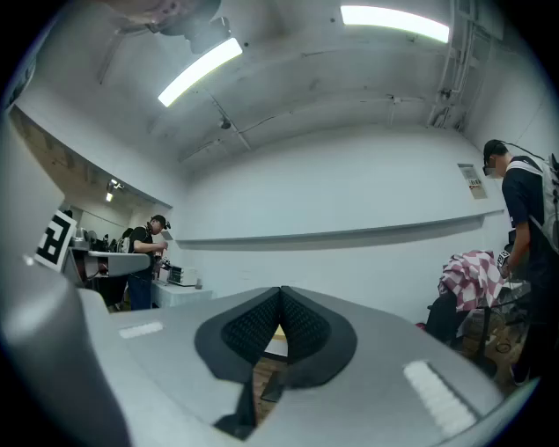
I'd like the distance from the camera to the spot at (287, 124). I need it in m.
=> Looks like 1.730 m.
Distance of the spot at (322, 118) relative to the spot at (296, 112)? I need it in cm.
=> Roughly 42.0 cm.
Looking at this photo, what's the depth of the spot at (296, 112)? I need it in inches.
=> 57.5 in from the camera.
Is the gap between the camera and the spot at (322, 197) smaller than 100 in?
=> Yes
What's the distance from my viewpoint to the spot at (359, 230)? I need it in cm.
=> That's 124.9 cm.
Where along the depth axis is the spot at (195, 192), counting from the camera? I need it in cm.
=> The camera is 243.0 cm from the spot at (195, 192).
